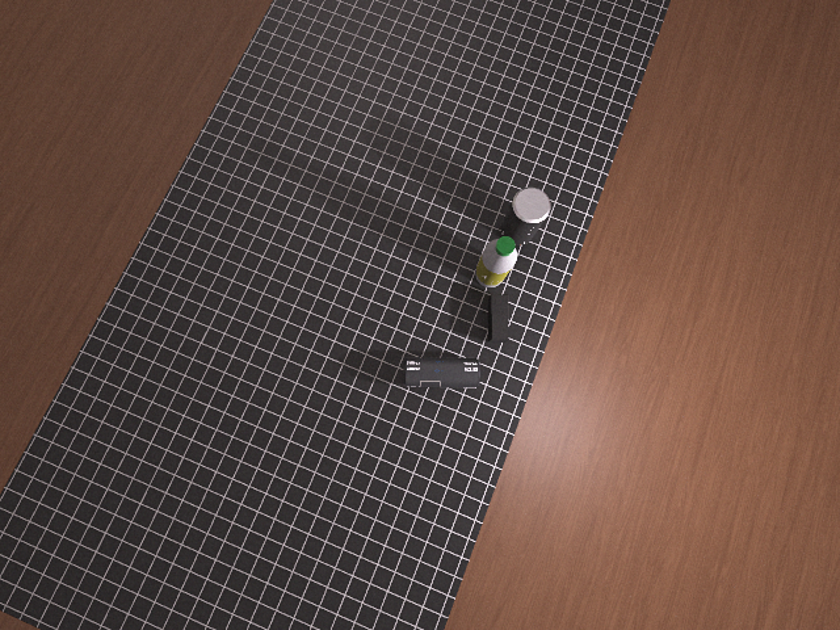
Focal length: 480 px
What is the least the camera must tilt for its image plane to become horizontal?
about 11 deg
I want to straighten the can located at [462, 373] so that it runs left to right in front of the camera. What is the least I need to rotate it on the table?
about 1 deg
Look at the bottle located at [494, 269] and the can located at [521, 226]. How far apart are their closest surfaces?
about 4.3 centimeters
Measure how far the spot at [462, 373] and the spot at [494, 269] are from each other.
about 18.6 centimeters
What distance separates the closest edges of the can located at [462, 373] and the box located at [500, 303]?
about 4.2 centimeters
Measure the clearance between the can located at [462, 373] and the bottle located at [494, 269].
about 14.1 centimeters
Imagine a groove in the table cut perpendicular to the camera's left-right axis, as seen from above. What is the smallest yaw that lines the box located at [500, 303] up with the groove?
about 3 deg
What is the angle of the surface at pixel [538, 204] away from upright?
about 90 deg
